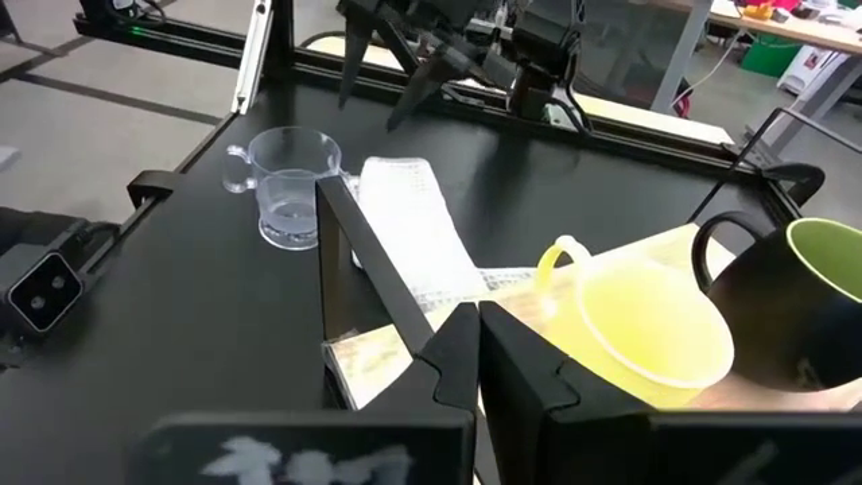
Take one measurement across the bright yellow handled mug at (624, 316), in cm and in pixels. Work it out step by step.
Real size ≈ 12.5 cm
Opposite edges: (537, 268), (727, 373)
Size in the image = √((727 − 537)² + (373 − 268)²) = 217 px
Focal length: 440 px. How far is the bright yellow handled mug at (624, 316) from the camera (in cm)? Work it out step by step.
Depth = focal length × real size ÷ size in the image = 440 × 12.5 ÷ 217 = 25.3 cm
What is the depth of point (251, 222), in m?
0.40
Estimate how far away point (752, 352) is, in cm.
29.7
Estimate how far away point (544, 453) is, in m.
0.06
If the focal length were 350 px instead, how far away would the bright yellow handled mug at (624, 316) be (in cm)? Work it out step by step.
Depth = focal length × real size ÷ size in the image = 350 × 12.5 ÷ 217 = 20.2 cm
